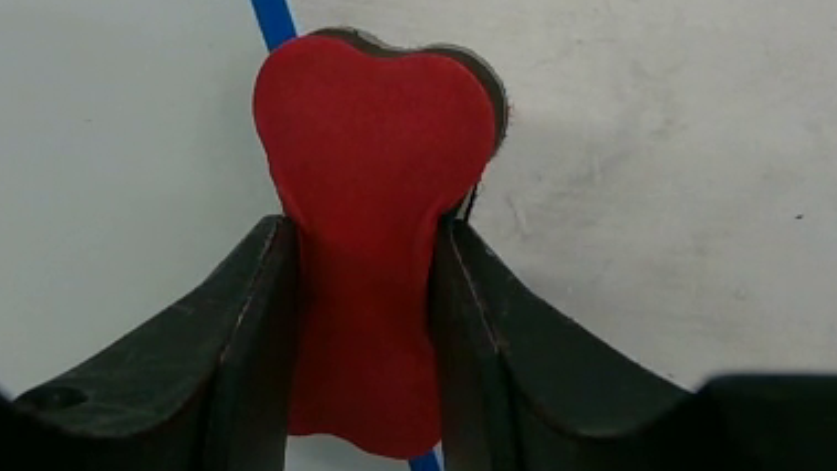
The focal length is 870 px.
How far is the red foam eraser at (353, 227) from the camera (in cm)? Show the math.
Actual size ≈ 6.5 cm
Opposite edges: (311, 432), (391, 51)
Apparent size = √((391 − 311)² + (432 − 51)²) = 389 px
Distance = focal length × actual size / apparent size = 870 × 6.5 / 389 = 14.5 cm
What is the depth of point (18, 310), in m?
0.234
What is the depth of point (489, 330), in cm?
9.2
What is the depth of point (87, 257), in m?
0.238
